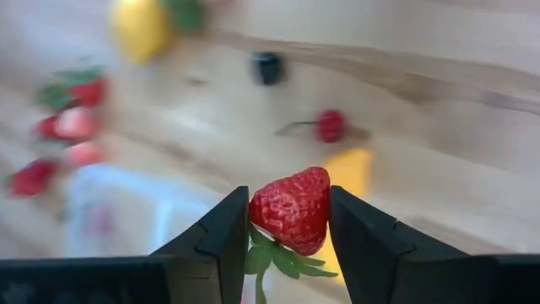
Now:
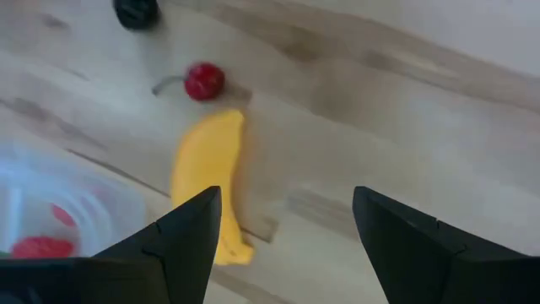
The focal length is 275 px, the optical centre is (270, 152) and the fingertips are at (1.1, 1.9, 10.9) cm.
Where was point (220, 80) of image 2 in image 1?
[341, 124]
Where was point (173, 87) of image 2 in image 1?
[297, 130]
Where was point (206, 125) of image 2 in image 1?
[328, 162]
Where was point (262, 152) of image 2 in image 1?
[383, 185]
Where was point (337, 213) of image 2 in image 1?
[457, 238]
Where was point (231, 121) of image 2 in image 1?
[353, 159]
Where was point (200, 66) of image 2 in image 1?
[331, 115]
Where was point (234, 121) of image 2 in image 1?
[357, 159]
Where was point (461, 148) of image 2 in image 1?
out of view
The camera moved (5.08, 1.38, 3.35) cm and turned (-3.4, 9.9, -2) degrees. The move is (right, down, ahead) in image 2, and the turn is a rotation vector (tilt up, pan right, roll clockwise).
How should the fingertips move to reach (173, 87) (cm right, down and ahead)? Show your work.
Same point in image 1: (297, 130)
Lens distortion: small
Without the rotation = (297, 130) rotated by (3.4, -9.9, 2) degrees = (250, 114)
Disparity in x = 250 - 173 = 77 px
Pixels from centre = 250 - 270 = -20 px
Depth = (focal length * move right - pixels from centre * move ahead) / disparity = (275 * 5.08 - (-20) * 3.35) / 77 = (1397 - (-67)) / 77 = 1464 / 77 = 19.0 cm
Right of the camera = (x - centre x) * depth / focal length = (173 - 270) * 19.0 / 275 = -6.7 cm
Down from the camera = (y - centre y) * depth / focal length = (87 - 152) * 19.0 / 275 = -4.5 cm
Offset = (right, down, depth) - fingertips = (-6.7, -4.5, 19.0) - (1.1, 1.9, 10.9) = (-7.8, -6.4, 8.1) cm
Between the fingers? no
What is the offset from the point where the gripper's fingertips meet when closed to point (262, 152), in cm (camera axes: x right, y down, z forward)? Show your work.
Same point in image 1: (383, 185)
Lens distortion: small
Without the rotation = (383, 185) rotated by (3.4, -9.9, 2) degrees = (329, 170)
Disparity in x = 329 - 262 = 67 px
Pixels from centre = 329 - 270 = 59 px
Depth = (focal length * move right - pixels from centre * move ahead) / disparity = (275 * 5.08 - 59 * 3.35) / 67 = (1397 - 197.65) / 67 = 1199.35 / 67 = 17.9 cm
Right of the camera = (x - centre x) * depth / focal length = (262 - 270) * 17.9 / 275 = -0.5 cm
Down from the camera = (y - centre y) * depth / focal length = (152 - 152) * 17.9 / 275 = 0.0 cm
Offset = (right, down, depth) - fingertips = (-0.5, 0.0, 17.9) - (1.1, 1.9, 10.9) = (-1.6, -1.9, 7.0) cm
Between the fingers? no
